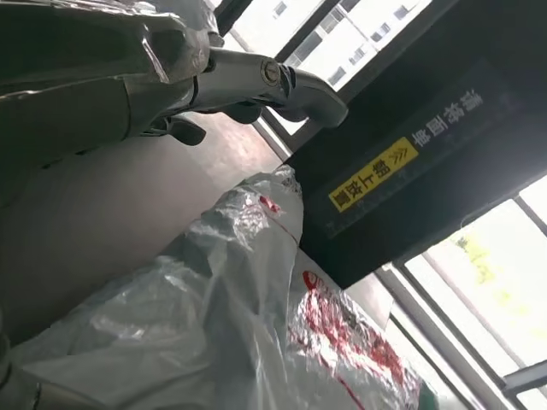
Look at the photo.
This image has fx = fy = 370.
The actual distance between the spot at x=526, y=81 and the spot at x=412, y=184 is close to 4.2 inches.
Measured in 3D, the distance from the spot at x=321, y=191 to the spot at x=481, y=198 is 5.2 inches.
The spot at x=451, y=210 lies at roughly 12.5 inches from the camera.
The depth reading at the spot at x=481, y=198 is 12.1 inches.
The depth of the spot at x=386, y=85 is 12.1 inches.
